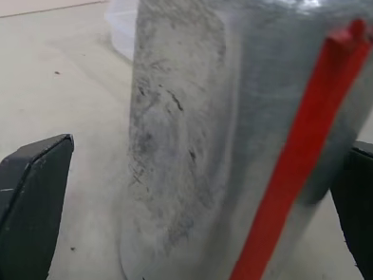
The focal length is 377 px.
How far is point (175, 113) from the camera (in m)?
0.073
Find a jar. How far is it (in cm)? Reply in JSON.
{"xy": [256, 134], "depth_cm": 6.4}
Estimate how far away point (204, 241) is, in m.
0.080
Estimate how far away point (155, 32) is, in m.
0.071
